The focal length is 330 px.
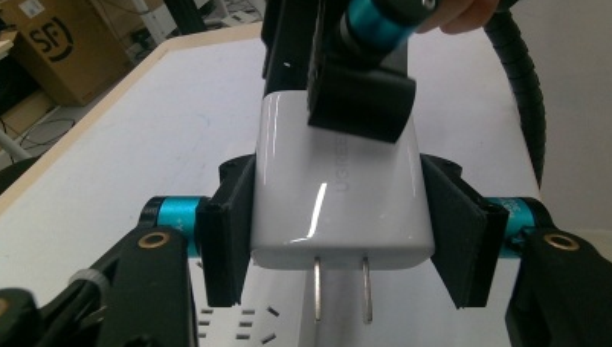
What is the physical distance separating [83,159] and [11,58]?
8.143 ft

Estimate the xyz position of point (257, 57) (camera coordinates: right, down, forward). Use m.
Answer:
(-0.069, -0.164, 0.471)

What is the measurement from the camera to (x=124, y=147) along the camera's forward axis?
393 mm

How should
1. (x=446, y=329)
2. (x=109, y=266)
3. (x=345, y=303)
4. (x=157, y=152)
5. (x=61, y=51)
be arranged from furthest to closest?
1. (x=61, y=51)
2. (x=157, y=152)
3. (x=345, y=303)
4. (x=446, y=329)
5. (x=109, y=266)

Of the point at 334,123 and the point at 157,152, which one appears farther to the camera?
the point at 157,152

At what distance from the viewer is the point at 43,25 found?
2.04m

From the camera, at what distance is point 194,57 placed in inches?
20.90

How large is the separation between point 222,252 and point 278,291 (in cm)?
12.0

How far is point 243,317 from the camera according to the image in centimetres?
17.7

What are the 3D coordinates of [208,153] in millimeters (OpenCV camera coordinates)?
(-100, -20, 340)

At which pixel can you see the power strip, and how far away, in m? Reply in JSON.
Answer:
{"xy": [235, 327], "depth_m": 0.175}

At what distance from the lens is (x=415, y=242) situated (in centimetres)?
8.3

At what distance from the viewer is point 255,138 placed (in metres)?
0.34

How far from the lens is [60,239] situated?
308mm

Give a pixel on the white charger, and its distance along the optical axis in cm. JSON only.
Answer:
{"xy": [338, 196], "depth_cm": 8.7}

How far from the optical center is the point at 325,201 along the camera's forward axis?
8.6 cm

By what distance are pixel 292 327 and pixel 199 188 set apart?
7.03 inches

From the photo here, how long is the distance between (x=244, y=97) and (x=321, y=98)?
0.34m

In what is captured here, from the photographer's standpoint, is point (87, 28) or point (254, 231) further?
point (87, 28)
